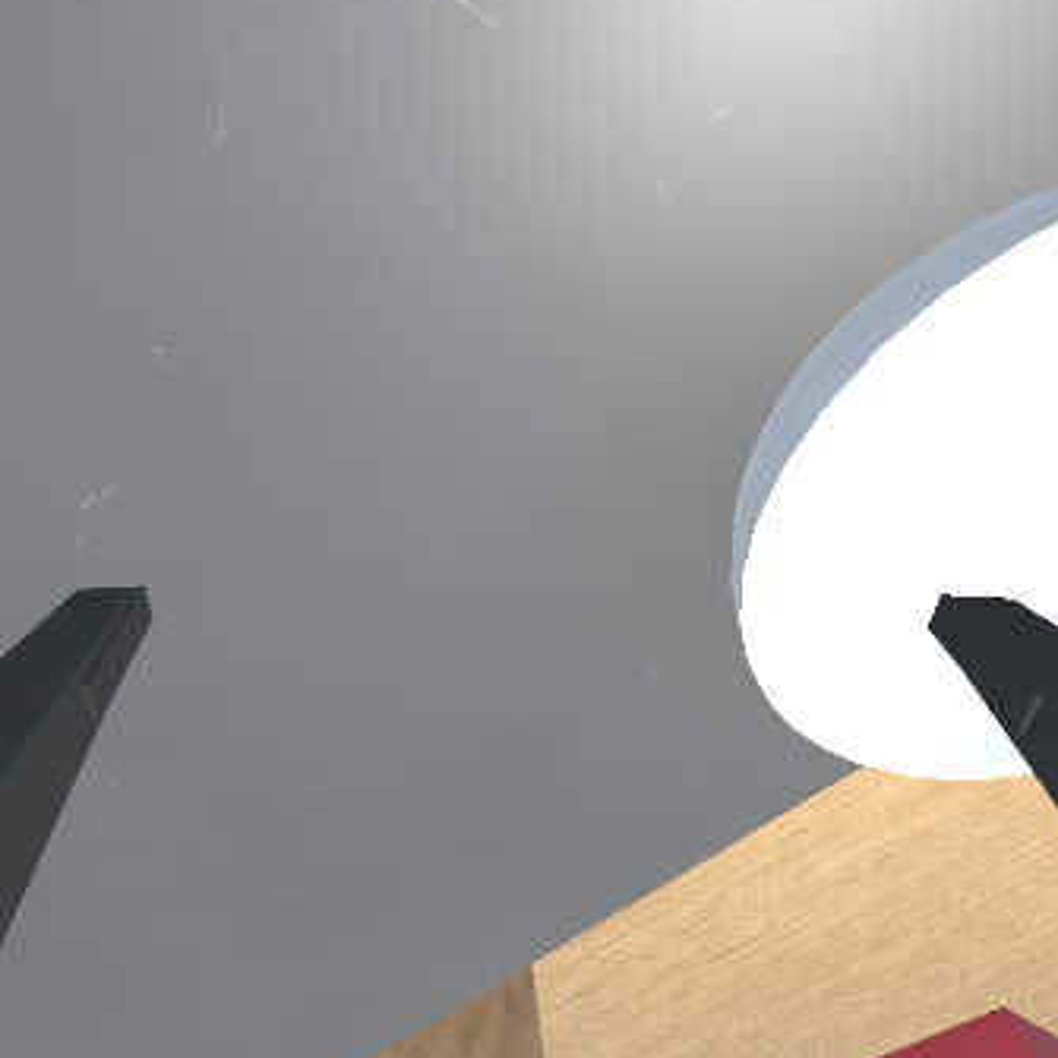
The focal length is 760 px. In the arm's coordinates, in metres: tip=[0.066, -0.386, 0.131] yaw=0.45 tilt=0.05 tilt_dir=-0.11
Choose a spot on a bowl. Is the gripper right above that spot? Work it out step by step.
Bowl: at (1009, 468)
Going straight down, the gripper lands at: (502, 446)
Gap right in the image ≈ 0.077 m
Gap up in the image ≈ -0.003 m
Image right, in the arm's axes = (cos(yaw), sin(yaw)) = (cos(0.45), sin(0.45)) = (0.900, 0.435)
Image up, in the arm's axes = (-sin(yaw), cos(yaw)) = (-0.435, 0.900)
Move = gap right · image right + gap up · image up = 0.077 · (0.900, 0.435) + (-0.003) · (-0.435, 0.900) = (0.071, 0.031) m
New position = tip + move = (0.066, -0.386) + (0.071, 0.031) = (0.137, -0.355) m
Length of the move = √(0.071² + 0.031²) = 0.077 m
Lined up (within 0.02 m)? 0.077 ≥ 0.02, so no
